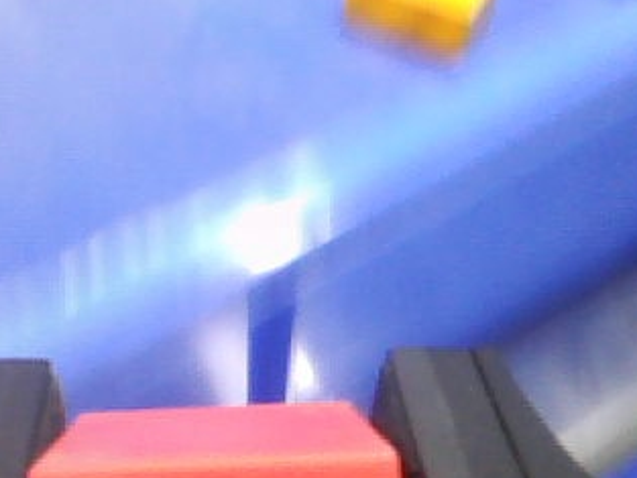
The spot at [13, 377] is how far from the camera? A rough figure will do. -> 109 millimeters
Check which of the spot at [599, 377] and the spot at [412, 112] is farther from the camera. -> the spot at [599, 377]
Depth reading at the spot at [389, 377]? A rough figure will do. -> 112 millimeters
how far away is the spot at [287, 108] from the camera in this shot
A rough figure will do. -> 440 millimeters
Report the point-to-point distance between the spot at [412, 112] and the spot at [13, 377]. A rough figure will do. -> 114 millimeters
